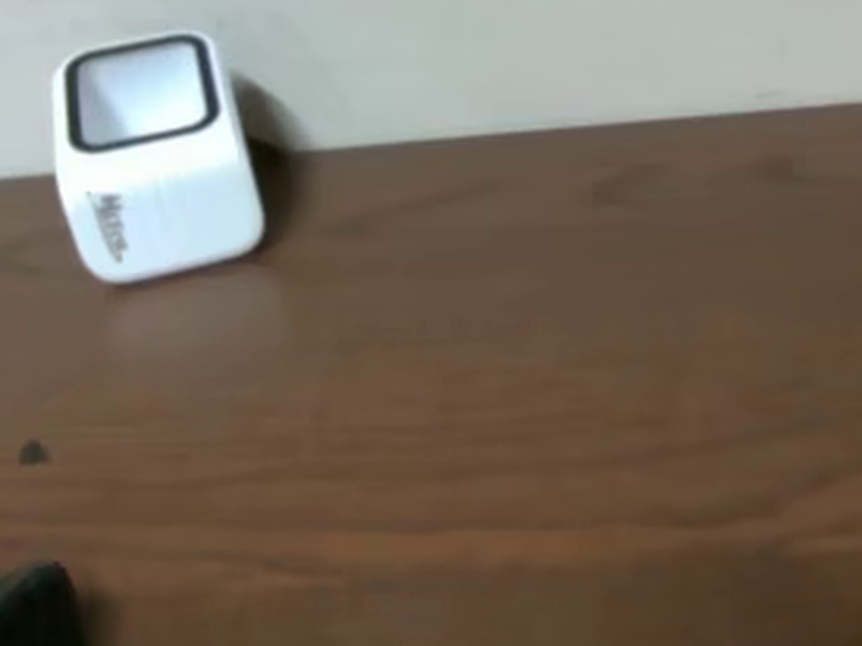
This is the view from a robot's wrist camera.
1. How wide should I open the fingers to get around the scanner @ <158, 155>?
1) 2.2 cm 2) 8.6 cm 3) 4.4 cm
2) 8.6 cm
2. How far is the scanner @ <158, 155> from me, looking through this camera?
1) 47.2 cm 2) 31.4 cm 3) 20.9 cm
1) 47.2 cm
